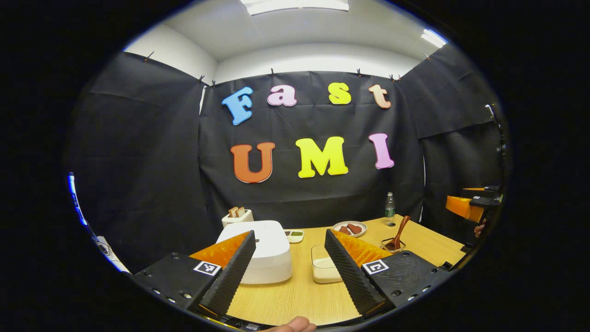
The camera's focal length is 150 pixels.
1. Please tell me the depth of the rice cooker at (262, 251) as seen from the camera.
Its depth is about 329 mm.
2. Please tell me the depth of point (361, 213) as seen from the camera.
Its depth is about 913 mm.
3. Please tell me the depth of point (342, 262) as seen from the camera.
Its depth is about 88 mm.
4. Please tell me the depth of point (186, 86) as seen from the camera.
Its depth is about 738 mm.
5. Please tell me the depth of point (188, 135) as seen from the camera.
Its depth is about 816 mm.
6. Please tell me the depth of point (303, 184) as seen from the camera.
Its depth is about 946 mm.
